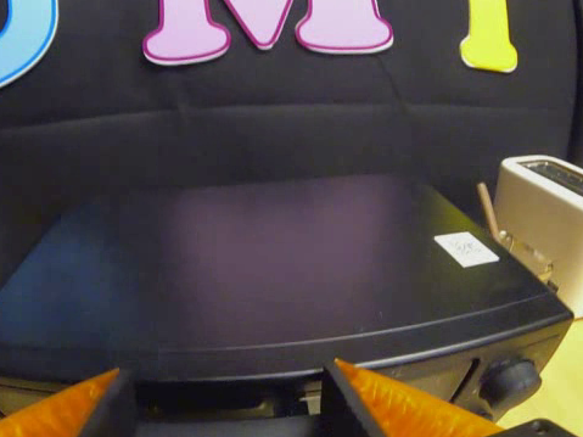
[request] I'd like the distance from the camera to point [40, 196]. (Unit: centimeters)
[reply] Point [40, 196] sits 50.2 centimeters from the camera.
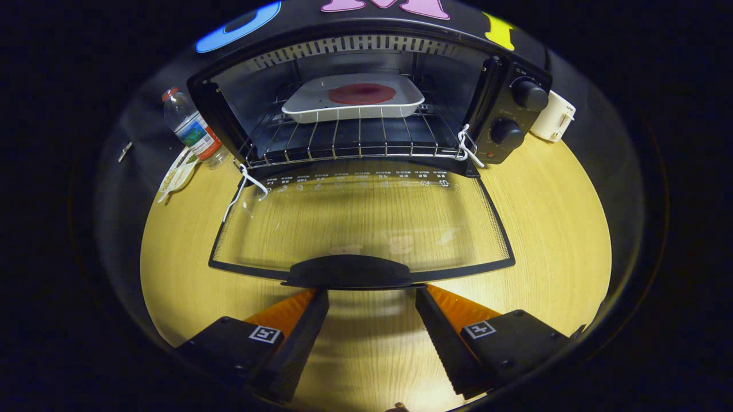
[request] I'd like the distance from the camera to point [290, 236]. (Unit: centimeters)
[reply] Point [290, 236] sits 17.6 centimeters from the camera.
